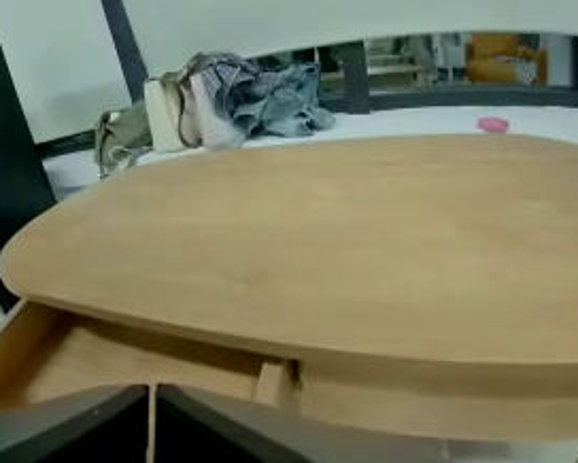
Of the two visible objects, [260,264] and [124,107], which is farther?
[124,107]

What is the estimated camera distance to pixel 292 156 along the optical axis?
0.57 meters

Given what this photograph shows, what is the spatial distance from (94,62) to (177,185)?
1.00m

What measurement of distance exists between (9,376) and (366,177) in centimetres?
54.0

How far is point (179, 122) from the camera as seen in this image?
37.22 inches

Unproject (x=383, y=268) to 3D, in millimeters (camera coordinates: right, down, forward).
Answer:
(80, 31, 285)

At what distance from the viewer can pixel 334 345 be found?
0.718 feet

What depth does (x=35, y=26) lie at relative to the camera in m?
0.95

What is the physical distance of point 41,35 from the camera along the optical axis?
0.97 metres

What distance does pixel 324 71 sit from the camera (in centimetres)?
110.9

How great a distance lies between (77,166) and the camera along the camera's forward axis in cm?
114.2

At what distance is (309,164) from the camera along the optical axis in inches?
20.59

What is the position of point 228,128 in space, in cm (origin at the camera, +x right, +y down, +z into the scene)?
(-16.0, -29.5, 88.6)

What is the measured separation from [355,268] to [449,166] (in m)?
0.27

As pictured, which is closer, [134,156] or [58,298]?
[58,298]

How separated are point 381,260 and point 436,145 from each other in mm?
341

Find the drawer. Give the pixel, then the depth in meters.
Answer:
(52, 359), 0.306 meters

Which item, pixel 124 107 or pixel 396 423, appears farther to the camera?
pixel 124 107
